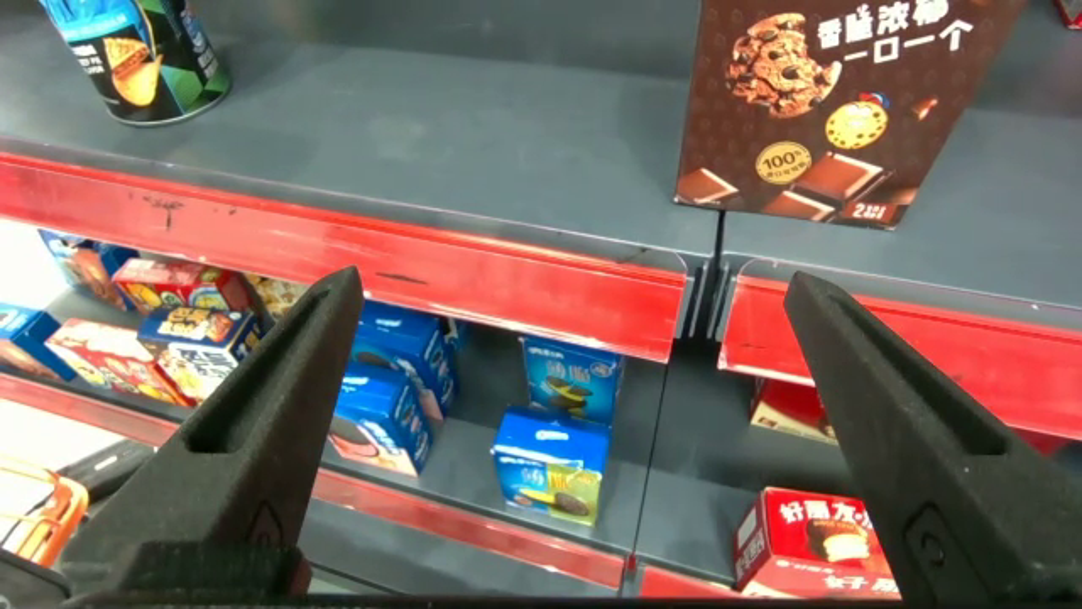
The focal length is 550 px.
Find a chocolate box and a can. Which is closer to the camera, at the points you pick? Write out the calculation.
Chocolate box: pixel (836, 85), depth ≈ 18.9 cm
Can: pixel (137, 41), depth ≈ 28.2 cm
Depths: 18.9 < 28.2
Closer to the camera: chocolate box
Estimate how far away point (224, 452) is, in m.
0.08
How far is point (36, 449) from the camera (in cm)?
94.6
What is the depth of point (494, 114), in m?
0.30
